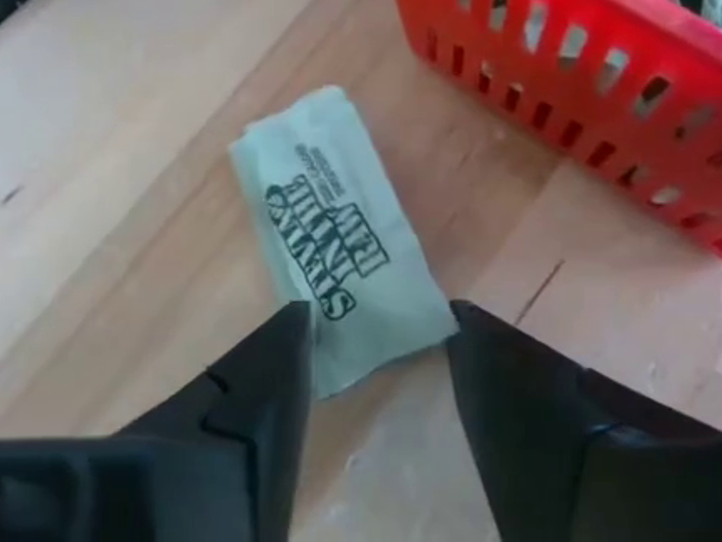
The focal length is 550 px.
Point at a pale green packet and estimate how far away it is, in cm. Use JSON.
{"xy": [341, 258], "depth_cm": 11.3}
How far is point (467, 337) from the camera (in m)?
0.095
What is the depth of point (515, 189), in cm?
12.0
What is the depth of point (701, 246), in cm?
11.2
